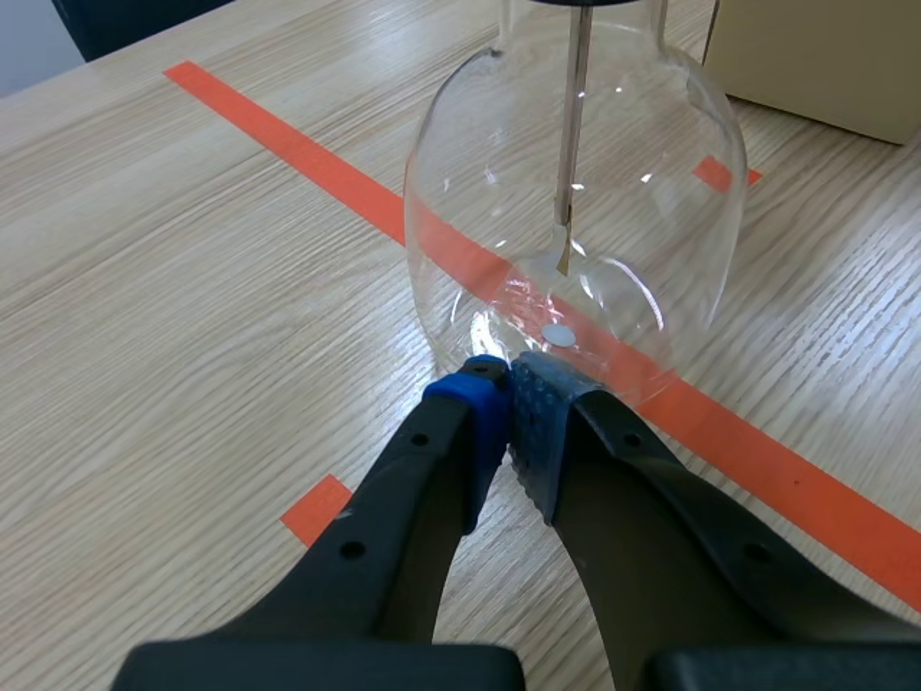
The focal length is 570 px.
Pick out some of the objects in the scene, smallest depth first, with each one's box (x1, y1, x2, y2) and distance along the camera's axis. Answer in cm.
metal stirring rod: [554, 6, 593, 276]; 10.7 cm
orange tape strip: [694, 155, 763, 193]; 13.3 cm
orange tape strip: [167, 62, 921, 612]; 14.7 cm
orange tape strip: [281, 475, 353, 547]; 16.9 cm
cardboard box: [704, 0, 921, 144]; 23.6 cm

